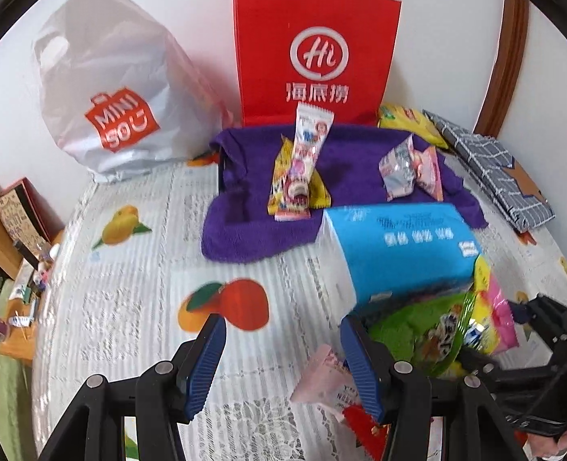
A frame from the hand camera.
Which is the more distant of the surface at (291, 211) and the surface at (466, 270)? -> the surface at (291, 211)
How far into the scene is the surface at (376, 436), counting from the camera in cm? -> 11.4 cm
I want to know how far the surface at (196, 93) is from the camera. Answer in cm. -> 29.3 cm
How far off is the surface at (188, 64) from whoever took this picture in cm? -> 27.8 cm
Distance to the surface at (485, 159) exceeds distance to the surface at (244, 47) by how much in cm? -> 15.0 cm
